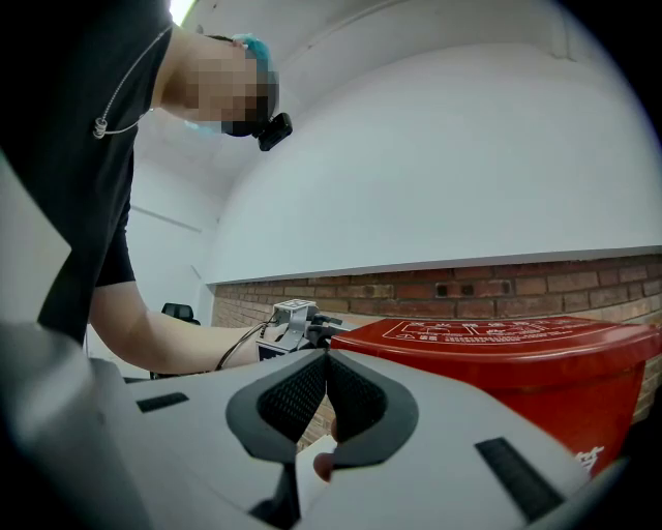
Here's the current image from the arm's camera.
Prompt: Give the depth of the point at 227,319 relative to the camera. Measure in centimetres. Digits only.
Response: 132.8

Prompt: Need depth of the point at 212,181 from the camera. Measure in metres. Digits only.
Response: 1.799

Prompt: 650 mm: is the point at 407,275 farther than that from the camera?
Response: no

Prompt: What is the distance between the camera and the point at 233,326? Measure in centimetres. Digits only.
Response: 120.0

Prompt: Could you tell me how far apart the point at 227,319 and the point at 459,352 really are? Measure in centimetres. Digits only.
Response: 171.2

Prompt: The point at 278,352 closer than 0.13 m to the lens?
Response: no

